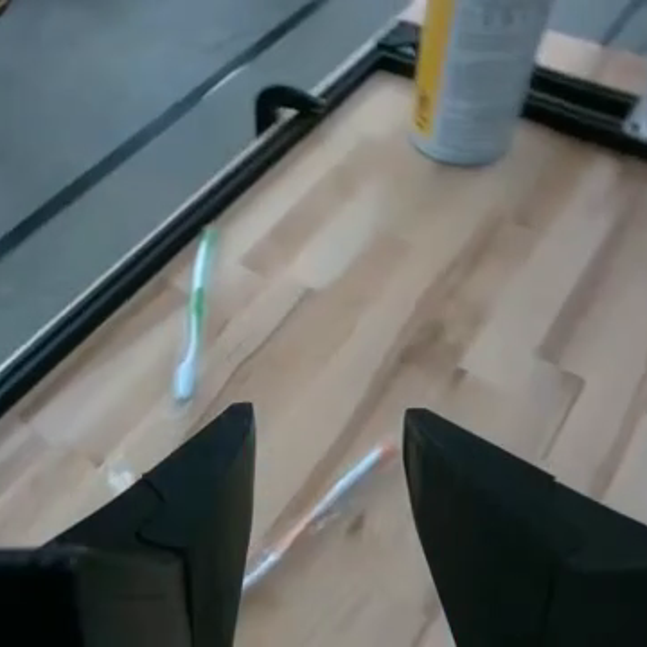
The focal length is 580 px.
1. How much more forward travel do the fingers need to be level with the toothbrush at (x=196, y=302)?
15.1 in.
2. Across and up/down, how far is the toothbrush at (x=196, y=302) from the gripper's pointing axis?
3.1 in left and 3.7 in down.
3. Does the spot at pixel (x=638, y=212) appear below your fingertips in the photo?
No.
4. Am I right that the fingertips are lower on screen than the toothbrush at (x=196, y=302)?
Yes.
